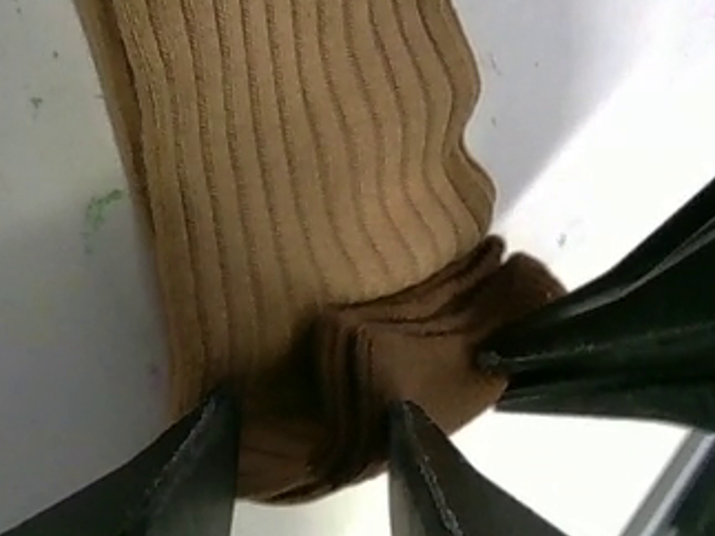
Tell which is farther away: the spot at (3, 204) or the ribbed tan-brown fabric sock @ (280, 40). The ribbed tan-brown fabric sock @ (280, 40)
